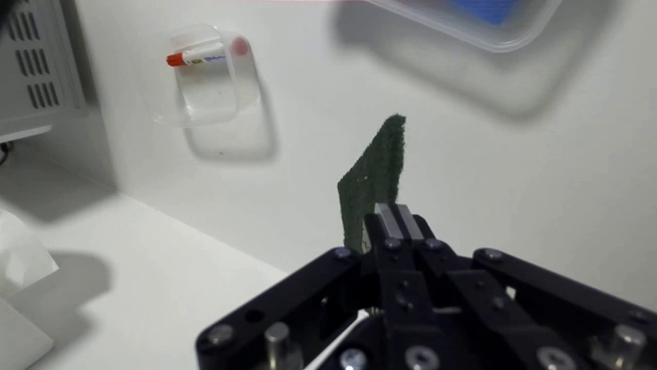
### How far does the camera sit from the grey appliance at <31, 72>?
Roughly 55.6 centimeters from the viewpoint.

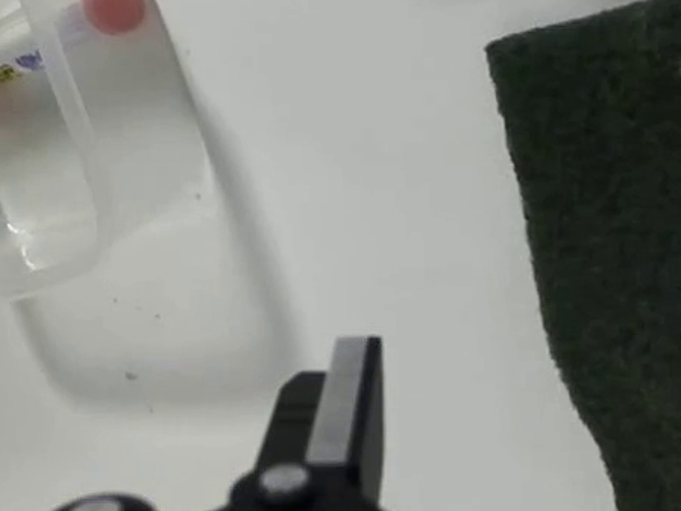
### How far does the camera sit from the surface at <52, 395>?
Roughly 51.1 centimeters from the viewpoint.

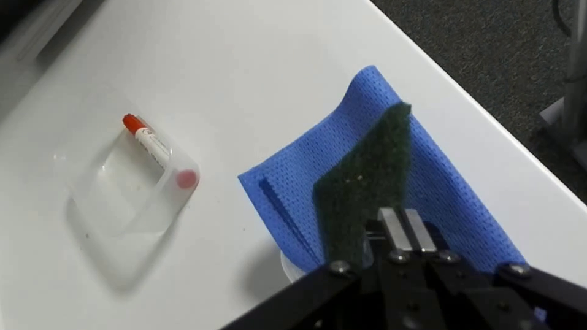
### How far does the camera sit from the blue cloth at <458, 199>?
Roughly 22.9 centimeters from the viewpoint.

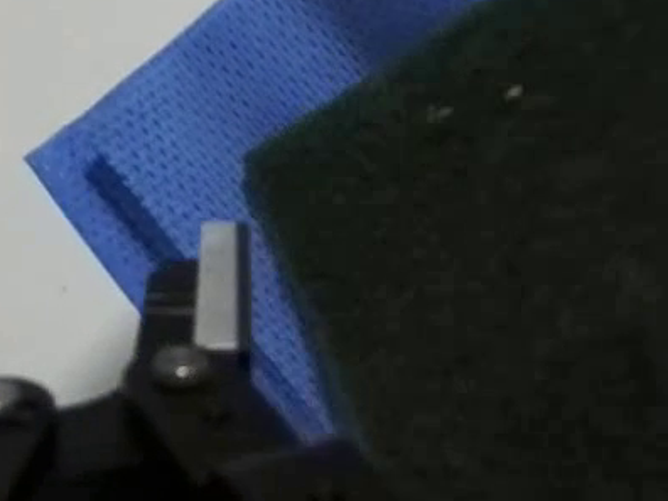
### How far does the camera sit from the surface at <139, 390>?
Roughly 12.0 centimeters from the viewpoint.

